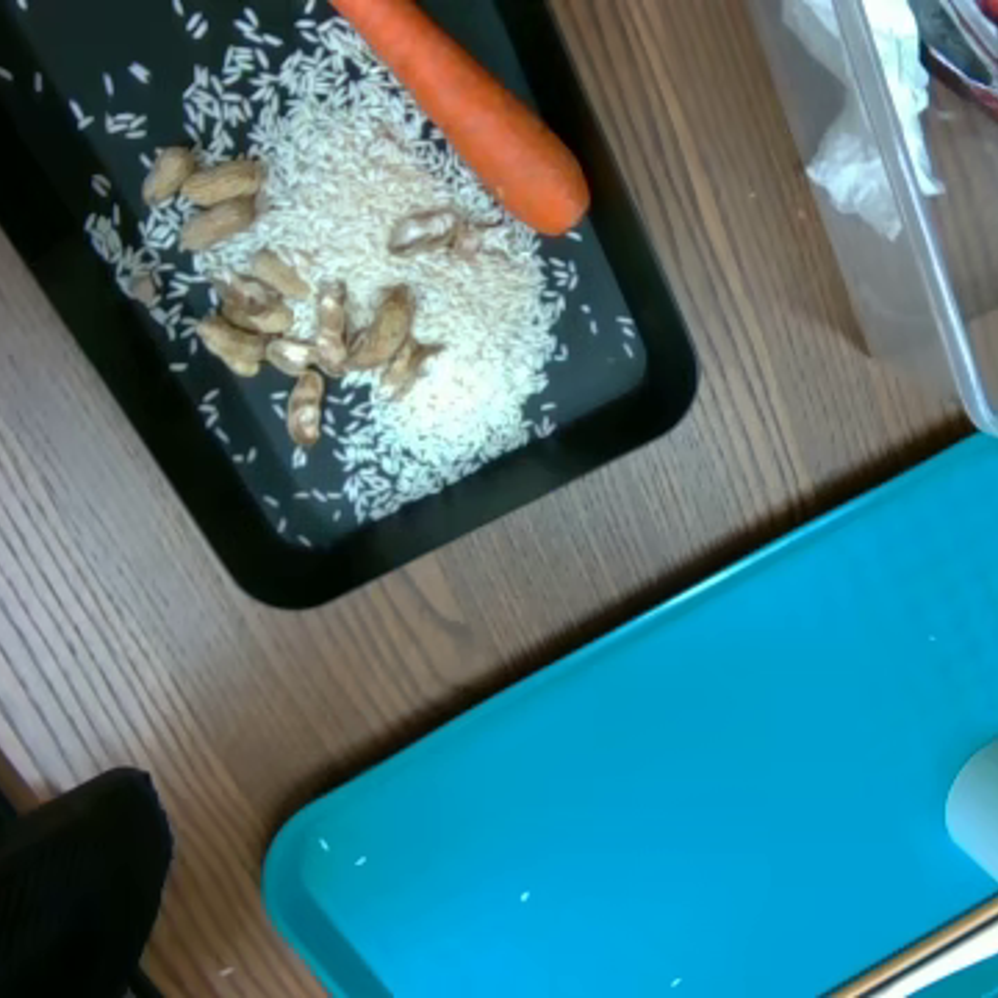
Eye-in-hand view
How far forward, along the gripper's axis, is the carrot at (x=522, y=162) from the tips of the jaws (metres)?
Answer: 0.260
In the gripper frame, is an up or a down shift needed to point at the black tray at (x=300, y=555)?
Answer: down
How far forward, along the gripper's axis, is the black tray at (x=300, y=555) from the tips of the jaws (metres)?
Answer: 0.242
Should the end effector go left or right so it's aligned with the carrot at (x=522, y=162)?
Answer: left
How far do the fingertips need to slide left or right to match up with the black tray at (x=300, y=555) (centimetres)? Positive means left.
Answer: 11.8
